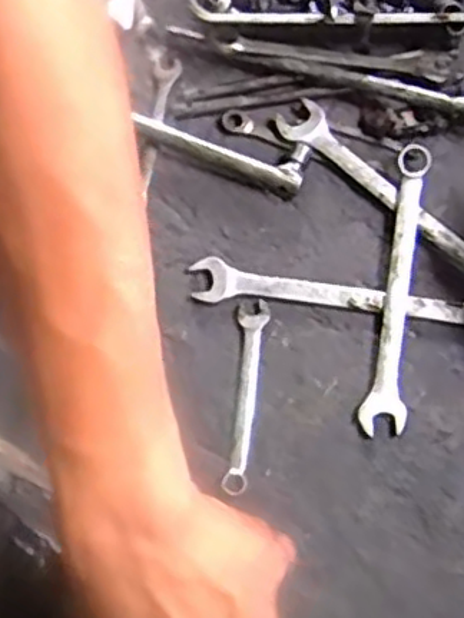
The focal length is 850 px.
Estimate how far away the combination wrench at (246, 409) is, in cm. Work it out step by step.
Edge pixels: (253, 300), (237, 495)
Physical span parallel to the image plane ≈ 23.5 cm
Span in pixels = sqrt((253 - 237)^2 + (495 - 300)^2) = 196 px
Distance from the camera = focal length * physical span / span in pixels = 850 * 23.5 / 196 = 101.9 cm
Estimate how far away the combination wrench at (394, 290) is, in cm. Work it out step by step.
Edge pixels: (400, 151), (372, 437)
Physical span parallel to the image plane ≈ 34.2 cm
Span in pixels = sqrt((400 - 372)^2 + (437 - 151)^2) = 287 px
Distance from the camera = focal length * physical span / span in pixels = 850 * 34.2 / 287 = 101.3 cm
